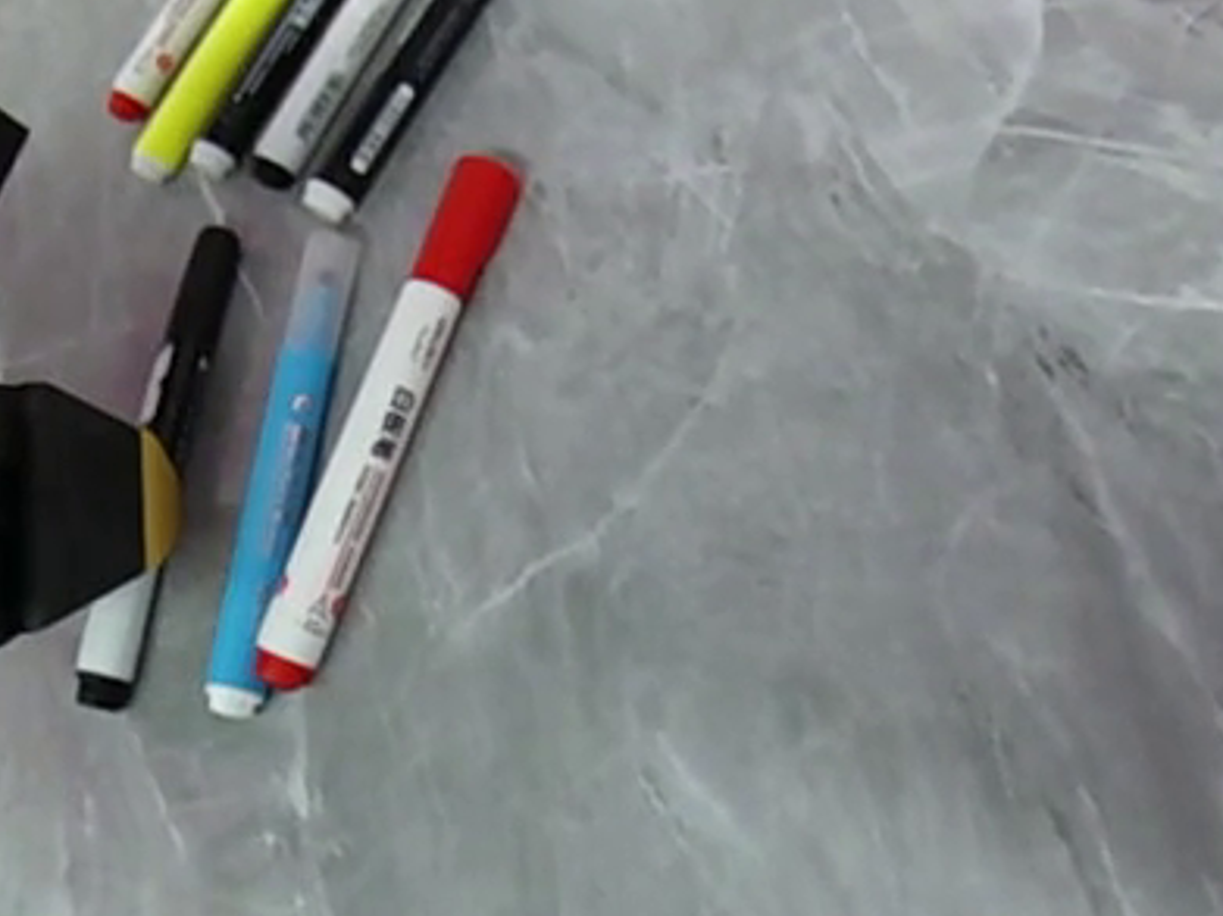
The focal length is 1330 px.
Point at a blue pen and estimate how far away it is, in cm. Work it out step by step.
Position in the image: (320, 298)
Endpoints: (229, 718), (335, 232)
Size in pixels = √((335 - 229)² + (718 - 232)²) = 497 px
Physical size ≈ 13.5 cm
Distance = focal length × physical size / size in pixels = 1330 × 13.5 / 497 = 36.1 cm
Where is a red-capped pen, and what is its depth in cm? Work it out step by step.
Position in the image: (477, 198)
Endpoints: (271, 686), (496, 157)
Size in pixels = √((496 - 271)² + (686 - 157)²) = 575 px
Physical size ≈ 14.7 cm
Distance = focal length × physical size / size in pixels = 1330 × 14.7 / 575 = 34.0 cm
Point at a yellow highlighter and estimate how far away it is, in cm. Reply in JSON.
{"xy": [208, 73], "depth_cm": 40.2}
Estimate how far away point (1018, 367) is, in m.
0.254
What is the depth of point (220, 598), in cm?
35.7
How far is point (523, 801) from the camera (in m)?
0.293
